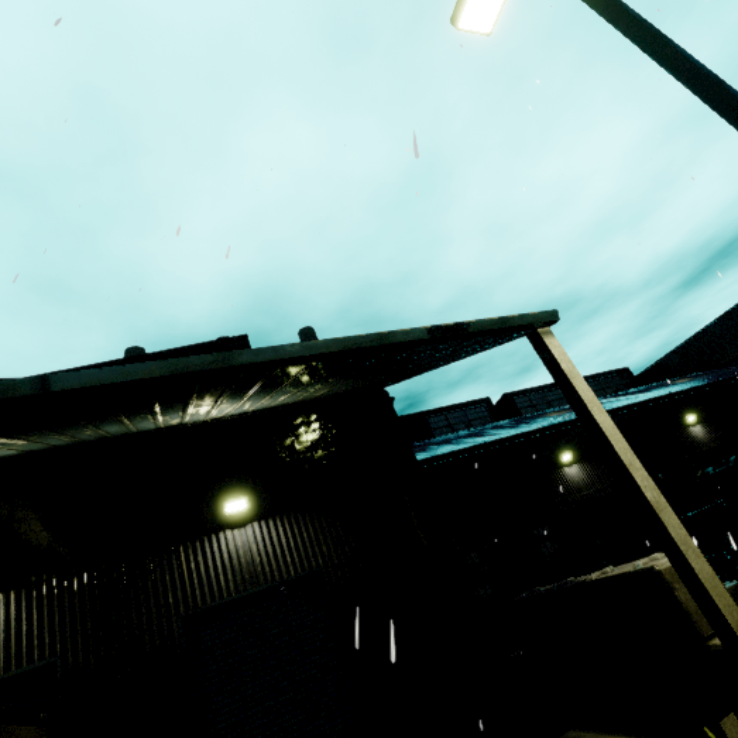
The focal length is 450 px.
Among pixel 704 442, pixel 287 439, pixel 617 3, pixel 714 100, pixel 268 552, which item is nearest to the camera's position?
pixel 714 100

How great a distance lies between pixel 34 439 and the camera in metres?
6.84

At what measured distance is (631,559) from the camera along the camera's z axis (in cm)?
1472

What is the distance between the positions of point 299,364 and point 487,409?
2175cm

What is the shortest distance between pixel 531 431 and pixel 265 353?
34.5ft

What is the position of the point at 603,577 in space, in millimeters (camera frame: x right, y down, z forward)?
(3602, 3220, 6938)

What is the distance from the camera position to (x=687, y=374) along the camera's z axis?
28.7m

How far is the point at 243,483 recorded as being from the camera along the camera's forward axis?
10349mm

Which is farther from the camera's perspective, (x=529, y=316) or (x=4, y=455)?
(x=4, y=455)

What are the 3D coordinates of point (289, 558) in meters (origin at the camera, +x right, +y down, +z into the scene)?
(-1.73, 4.15, 9.72)

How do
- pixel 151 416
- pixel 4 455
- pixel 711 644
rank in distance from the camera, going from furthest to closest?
pixel 4 455 → pixel 151 416 → pixel 711 644

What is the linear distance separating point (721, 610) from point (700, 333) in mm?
28281

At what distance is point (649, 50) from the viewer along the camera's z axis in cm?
503

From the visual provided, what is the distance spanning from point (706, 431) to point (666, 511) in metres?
24.5

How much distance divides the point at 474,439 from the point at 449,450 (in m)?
2.24

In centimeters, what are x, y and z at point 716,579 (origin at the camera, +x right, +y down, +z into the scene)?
(410, 249, 536)

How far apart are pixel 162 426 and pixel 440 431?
1688 cm

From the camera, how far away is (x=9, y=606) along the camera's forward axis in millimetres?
7882

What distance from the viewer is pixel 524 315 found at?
6817mm

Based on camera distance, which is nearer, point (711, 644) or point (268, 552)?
point (711, 644)

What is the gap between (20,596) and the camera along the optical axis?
8.01 metres

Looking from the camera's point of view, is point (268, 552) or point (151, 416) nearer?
point (151, 416)

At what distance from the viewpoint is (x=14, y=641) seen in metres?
7.63
